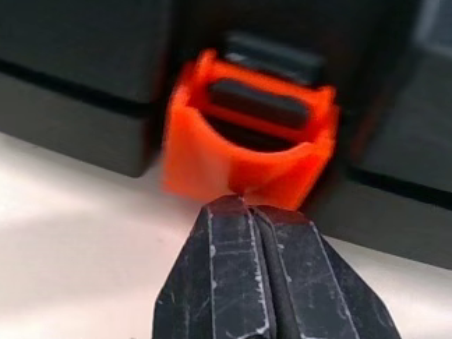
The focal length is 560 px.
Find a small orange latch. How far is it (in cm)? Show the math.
Location: (251, 134)
Edge pixels: (168, 113), (326, 162)
Span in pixels = √((326 - 168)² + (162 - 113)²) = 165 px
Physical span ≈ 2.7 cm
Depth = focal length × physical span / span in pixels = 560 × 2.7 / 165 = 9.2 cm
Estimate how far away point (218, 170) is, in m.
0.09
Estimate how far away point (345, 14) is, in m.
0.08
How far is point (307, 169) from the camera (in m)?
0.09
